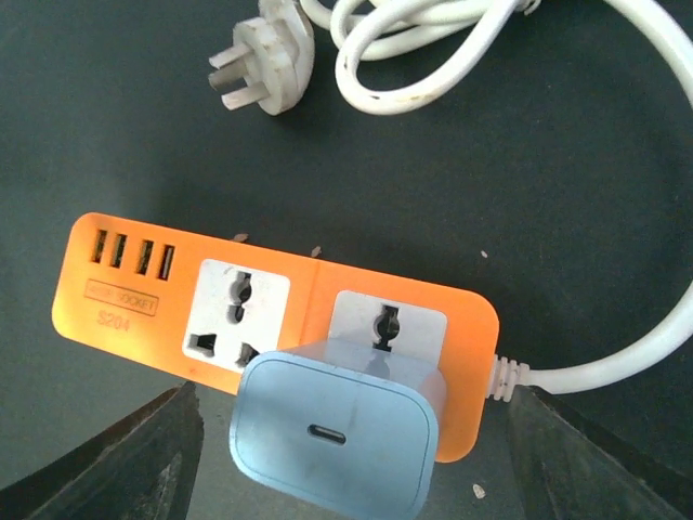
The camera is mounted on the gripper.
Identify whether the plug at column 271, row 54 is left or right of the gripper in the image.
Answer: To line up with the plug at column 271, row 54, the gripper must shift left.
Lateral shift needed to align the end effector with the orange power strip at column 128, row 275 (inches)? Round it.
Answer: Compared with the fingertips, the orange power strip at column 128, row 275 sits off to the side by 3 in to the left.
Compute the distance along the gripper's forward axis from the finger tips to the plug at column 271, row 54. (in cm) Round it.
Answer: Measured along the approach axis, the fingertips are short of the plug at column 271, row 54 by 10 cm.
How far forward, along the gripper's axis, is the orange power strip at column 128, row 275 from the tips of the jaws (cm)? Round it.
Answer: Along the gripper's pointing direction, the orange power strip at column 128, row 275 lies ahead of the fingertips by 6 cm.
